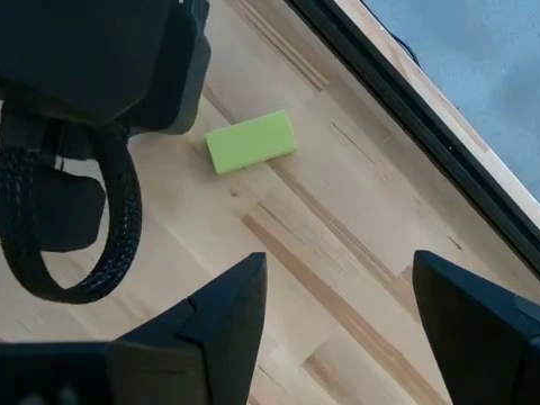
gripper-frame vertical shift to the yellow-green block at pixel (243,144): 4mm up
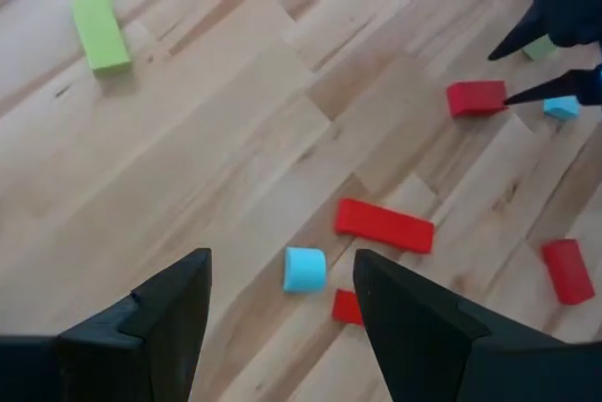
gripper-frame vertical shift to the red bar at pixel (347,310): 129mm down
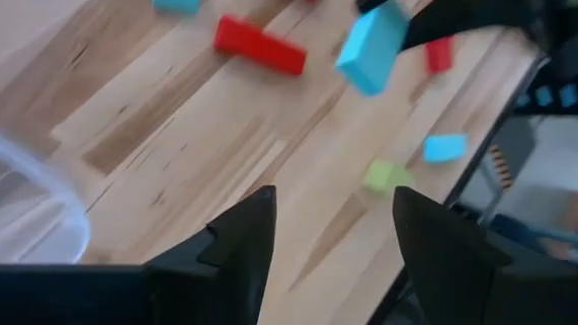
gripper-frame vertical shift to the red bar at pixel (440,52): 28mm up
